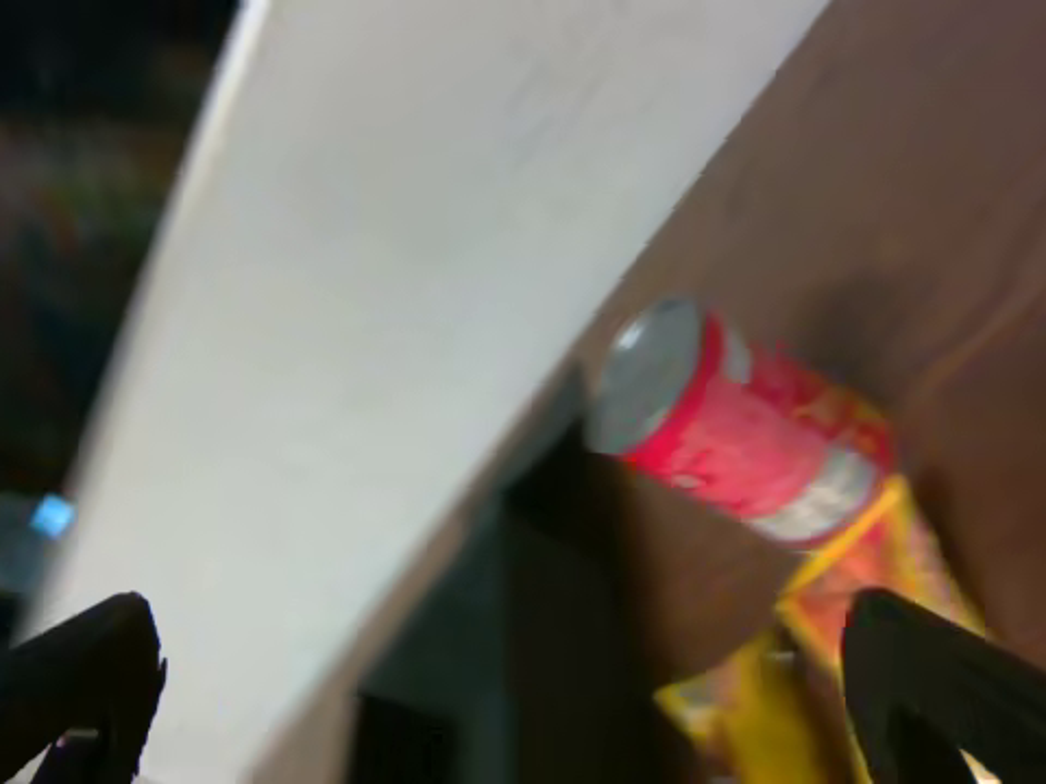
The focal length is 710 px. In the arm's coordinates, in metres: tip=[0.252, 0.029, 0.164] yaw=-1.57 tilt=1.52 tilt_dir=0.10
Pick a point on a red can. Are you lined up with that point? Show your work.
Red can: pixel (702, 417)
Where the gripper would land if it went straight down: right of the image
Error right in the image ≈ -0.013 m
Error up in the image ≈ 0.144 m
Image right, in the arm's axes = (cos(yaw), sin(yaw)) = (cos(-1.57), sin(-1.57)) = (0.001, -1.000)
Image up, in the arm's axes = (-sin(yaw), cos(yaw)) = (1.000, 0.001)
Move = error right × image right + error up × image up = -0.013 × (0.001, -1.000) + 0.144 × (1.000, 0.001) = (0.144, 0.013) m
New position = tip + move = (0.252, 0.029) + (0.144, 0.013) = (0.396, 0.042) m
Distance to move = √(0.144² + 0.013²) = 0.145 m
Lined up (within 0.02 m)? 0.145 ≥ 0.02, so no
